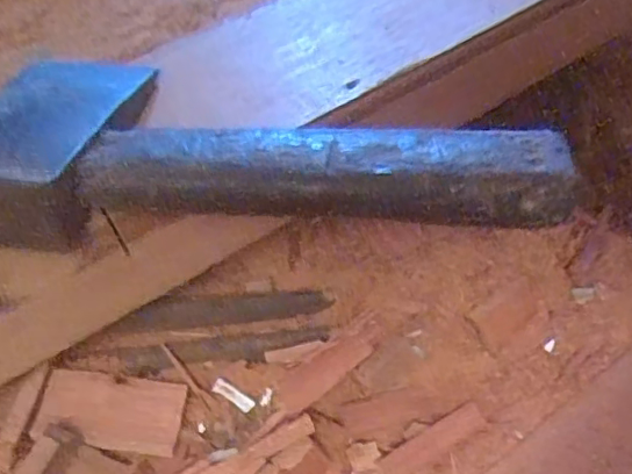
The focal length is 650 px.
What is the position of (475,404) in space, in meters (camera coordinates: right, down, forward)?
(0.078, 0.083, 0.327)

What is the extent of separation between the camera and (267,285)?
33.1 cm

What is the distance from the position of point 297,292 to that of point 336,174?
0.389 ft

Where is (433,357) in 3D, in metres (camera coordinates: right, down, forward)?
(0.057, 0.058, 0.319)

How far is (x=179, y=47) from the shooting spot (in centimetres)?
33.6

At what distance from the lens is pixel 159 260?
0.271 metres

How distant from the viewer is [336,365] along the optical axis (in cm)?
29.3

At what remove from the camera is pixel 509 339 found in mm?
341

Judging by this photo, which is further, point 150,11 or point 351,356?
point 150,11

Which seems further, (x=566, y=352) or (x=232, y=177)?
(x=566, y=352)

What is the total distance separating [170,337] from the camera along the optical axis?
312mm

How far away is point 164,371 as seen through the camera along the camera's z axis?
30.1cm

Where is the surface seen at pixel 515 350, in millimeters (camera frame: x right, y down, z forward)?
(102, 58, 342)

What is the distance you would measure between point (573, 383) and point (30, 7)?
1.295 ft

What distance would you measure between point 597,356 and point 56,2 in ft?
1.277

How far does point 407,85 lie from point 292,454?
6.80 inches

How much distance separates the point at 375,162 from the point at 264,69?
0.389ft

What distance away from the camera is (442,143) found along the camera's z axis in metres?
0.227

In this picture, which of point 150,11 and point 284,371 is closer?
point 284,371

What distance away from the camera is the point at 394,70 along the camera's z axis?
303mm

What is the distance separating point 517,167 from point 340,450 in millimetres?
156

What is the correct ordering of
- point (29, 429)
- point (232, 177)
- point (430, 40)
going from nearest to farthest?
point (232, 177) < point (29, 429) < point (430, 40)

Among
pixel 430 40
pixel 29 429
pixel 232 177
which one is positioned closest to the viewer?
pixel 232 177
